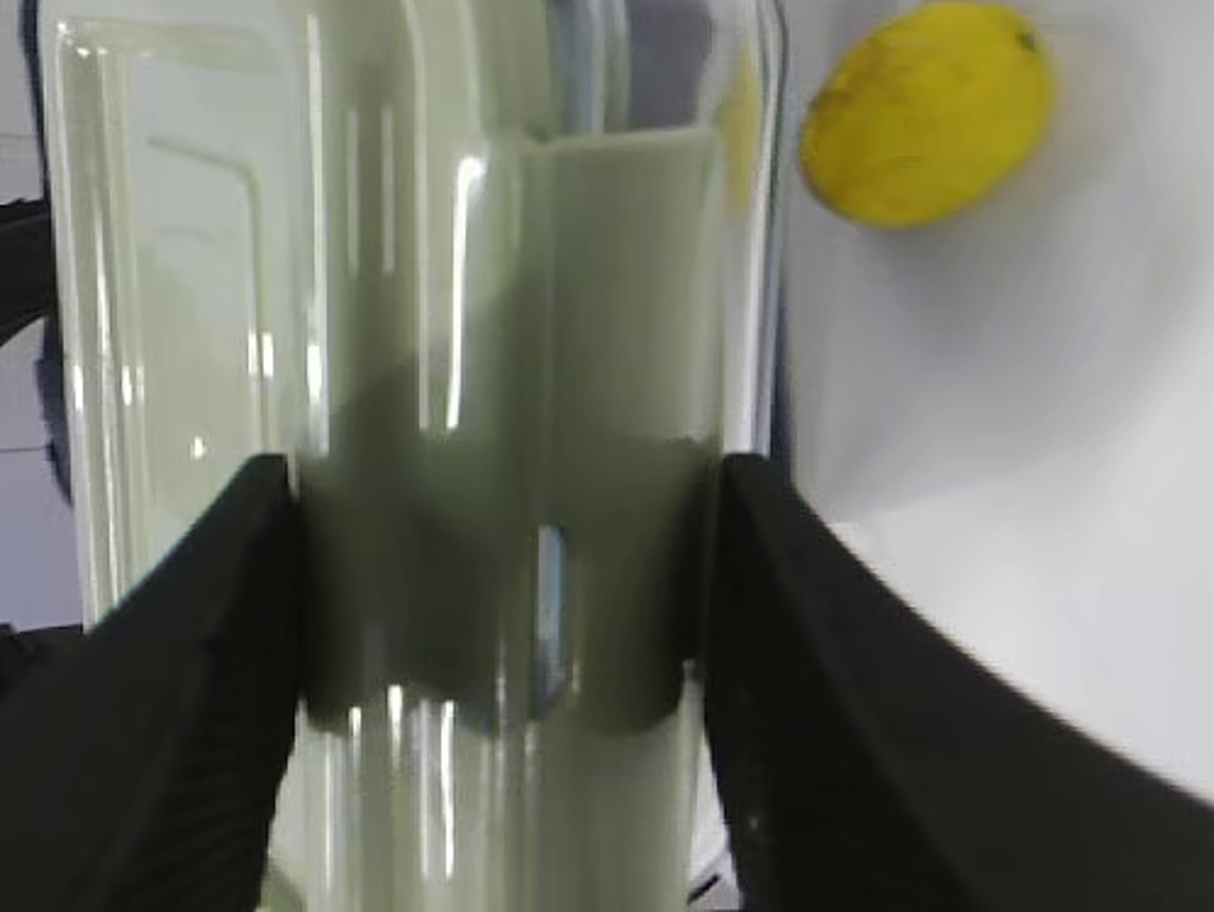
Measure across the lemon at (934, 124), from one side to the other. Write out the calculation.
True size ≈ 4.9 cm
Edge pixels: (871, 34), (984, 196)
Size in the image = √((984 - 871)² + (196 - 34)²) = 198 px
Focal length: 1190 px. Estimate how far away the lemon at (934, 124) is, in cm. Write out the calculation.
Distance from the camera = focal length × true size / size in the image = 1190 × 4.9 / 198 = 29.4 cm
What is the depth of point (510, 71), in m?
0.09
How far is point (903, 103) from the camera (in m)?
0.29
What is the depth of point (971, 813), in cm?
6.3
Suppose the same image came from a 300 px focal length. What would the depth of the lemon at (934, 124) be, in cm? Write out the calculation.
Distance from the camera = focal length × true size / size in the image = 300 × 4.9 / 198 = 7.4 cm
